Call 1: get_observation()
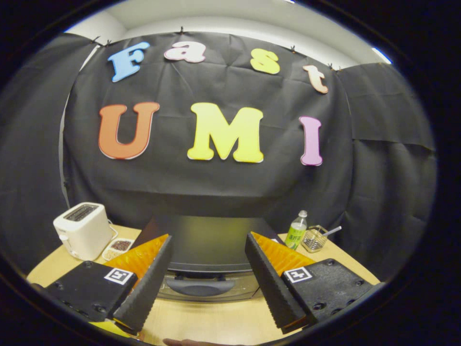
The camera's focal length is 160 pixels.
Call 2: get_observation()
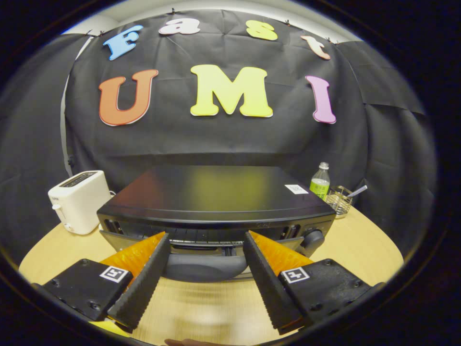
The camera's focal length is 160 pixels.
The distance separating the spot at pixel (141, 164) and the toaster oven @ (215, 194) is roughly 49.7 cm.
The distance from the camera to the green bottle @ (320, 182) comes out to 39.5 cm.
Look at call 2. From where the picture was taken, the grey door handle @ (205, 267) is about 11.1 cm away.
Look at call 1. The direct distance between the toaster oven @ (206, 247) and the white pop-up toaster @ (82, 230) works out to 34.9 cm.
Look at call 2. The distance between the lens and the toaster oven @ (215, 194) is 21.7 cm.
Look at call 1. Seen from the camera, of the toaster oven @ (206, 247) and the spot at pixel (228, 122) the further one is the spot at pixel (228, 122).
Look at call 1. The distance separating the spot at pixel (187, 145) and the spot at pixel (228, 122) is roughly 22.2 cm.
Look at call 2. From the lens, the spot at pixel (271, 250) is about 10.6 cm away.
